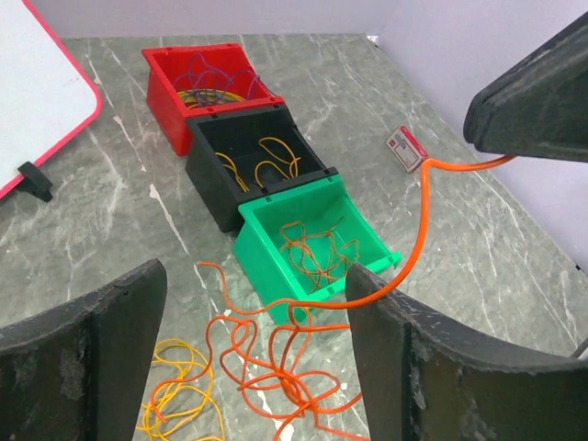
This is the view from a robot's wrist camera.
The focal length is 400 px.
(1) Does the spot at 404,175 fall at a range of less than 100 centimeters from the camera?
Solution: yes
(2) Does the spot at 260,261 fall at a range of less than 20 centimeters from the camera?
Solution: no
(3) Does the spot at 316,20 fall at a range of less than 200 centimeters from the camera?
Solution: yes
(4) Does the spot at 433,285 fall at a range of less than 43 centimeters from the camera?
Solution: no
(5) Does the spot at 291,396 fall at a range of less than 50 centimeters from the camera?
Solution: yes
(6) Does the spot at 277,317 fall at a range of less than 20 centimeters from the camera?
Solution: no
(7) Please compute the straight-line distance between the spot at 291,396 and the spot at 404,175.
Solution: approx. 40.8 centimeters
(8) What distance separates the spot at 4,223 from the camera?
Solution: approx. 36.4 centimeters
